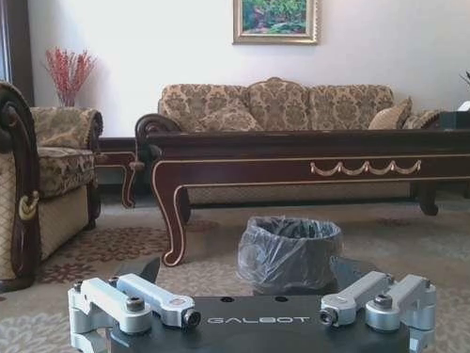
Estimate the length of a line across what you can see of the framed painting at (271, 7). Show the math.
True size: about 76.6 cm
Edges: (234, 7), (317, 7)
Apparent size = 317 - 234 = 83 px
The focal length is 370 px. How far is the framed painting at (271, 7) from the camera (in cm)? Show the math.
Distance from the camera = focal length * true size / apparent size = 370 * 76.6 / 83 = 341.5 cm
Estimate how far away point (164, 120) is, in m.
2.525
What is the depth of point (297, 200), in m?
2.665
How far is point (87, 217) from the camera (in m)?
1.948
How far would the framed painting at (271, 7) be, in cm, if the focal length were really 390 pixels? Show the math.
Distance from the camera = focal length * true size / apparent size = 390 * 76.6 / 83 = 359.9 cm
